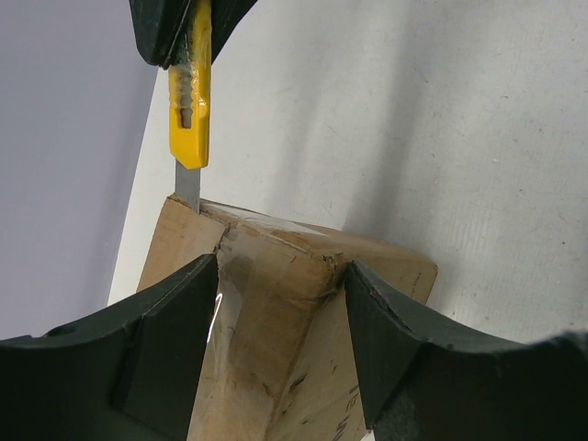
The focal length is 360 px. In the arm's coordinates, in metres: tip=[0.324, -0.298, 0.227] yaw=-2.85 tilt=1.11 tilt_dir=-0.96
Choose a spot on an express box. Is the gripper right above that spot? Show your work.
Express box: at (276, 312)
Spot straight below the gripper: (280, 266)
Error right in the picture ≈ 0.003 m
Error up in the picture ≈ -0.018 m
Picture right, in the arm's axes = (cos(yaw), sin(yaw)) = (cos(-2.85), sin(-2.85)) = (-0.958, -0.287)
Picture up, in the arm's axes = (-sin(yaw), cos(yaw)) = (0.287, -0.958)
Move = error right × picture right + error up × picture up = 0.003 × (-0.958, -0.287) + (-0.018) × (0.287, -0.958) = (-0.008, 0.016) m
New position = tip + move = (0.324, -0.298) + (-0.008, 0.016) = (0.316, -0.282) m
Distance to move = √((-0.008)² + 0.016²) = 0.018 m
Lined up (within 0.02 m)? 0.018 < 0.02, so yes
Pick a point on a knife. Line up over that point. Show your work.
Knife: at (191, 101)
Spot straight below the gripper: (280, 266)
Error right in the picture ≈ -0.032 m
Error up in the picture ≈ 0.071 m
Picture right, in the arm's axes = (cos(yaw), sin(yaw)) = (cos(-2.85), sin(-2.85)) = (-0.958, -0.287)
Picture up, in the arm's axes = (-sin(yaw), cos(yaw)) = (0.287, -0.958)
Move = error right × picture right + error up × picture up = -0.032 × (-0.958, -0.287) + 0.071 × (0.287, -0.958) = (0.051, -0.059) m
New position = tip + move = (0.324, -0.298) + (0.051, -0.059) = (0.375, -0.357) m
Distance to move = √(0.051² + (-0.059)²) = 0.078 m
Lined up already (within 0.02 m)? 0.078 ≥ 0.02, so no
